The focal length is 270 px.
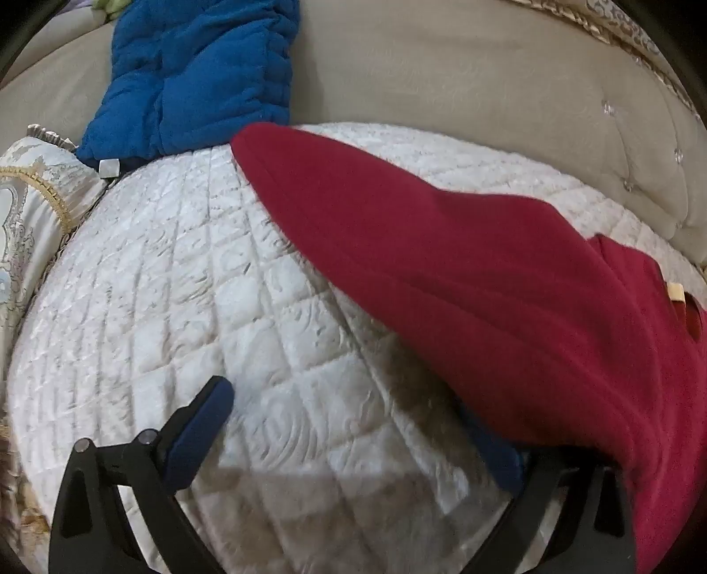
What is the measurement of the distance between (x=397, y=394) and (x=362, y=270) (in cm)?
5.9

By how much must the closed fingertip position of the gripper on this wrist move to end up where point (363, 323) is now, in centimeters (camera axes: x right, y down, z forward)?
(1.0, -2.4, -0.3)

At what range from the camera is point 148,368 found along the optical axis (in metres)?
0.116

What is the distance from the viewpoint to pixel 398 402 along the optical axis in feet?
0.343

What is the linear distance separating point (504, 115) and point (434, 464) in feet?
1.250

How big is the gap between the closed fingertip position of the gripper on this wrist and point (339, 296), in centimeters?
3.7

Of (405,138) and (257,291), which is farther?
(405,138)

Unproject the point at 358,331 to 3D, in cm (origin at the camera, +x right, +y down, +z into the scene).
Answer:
(0.8, 1.4, 12.5)

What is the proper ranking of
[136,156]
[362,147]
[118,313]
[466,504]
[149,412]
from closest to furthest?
[466,504] < [149,412] < [118,313] < [362,147] < [136,156]

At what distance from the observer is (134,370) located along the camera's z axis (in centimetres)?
11.5

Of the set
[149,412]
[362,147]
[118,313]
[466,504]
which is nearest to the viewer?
[466,504]

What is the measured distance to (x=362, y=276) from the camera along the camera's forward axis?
125 millimetres

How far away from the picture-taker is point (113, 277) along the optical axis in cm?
16.2

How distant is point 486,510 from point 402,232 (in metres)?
0.139

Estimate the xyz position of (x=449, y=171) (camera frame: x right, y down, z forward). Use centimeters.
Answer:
(9.8, -11.8, 21.1)

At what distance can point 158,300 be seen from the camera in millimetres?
143

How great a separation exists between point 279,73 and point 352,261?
12.06 inches

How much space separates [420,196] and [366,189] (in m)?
0.035

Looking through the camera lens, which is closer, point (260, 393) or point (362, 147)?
point (260, 393)

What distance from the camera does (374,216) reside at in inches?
5.72

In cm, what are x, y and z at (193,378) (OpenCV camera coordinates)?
(-7.2, 3.7, 11.3)

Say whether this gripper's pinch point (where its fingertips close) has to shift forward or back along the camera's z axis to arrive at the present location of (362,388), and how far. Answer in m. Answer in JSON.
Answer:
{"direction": "back", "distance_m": 0.022}

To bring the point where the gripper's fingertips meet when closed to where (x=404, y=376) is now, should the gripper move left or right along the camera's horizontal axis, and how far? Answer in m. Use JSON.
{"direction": "right", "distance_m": 0.027}

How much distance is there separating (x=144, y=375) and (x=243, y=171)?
0.190 meters

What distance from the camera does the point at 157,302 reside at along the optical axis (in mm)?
142

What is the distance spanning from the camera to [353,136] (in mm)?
264

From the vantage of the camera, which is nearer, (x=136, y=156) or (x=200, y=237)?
(x=200, y=237)
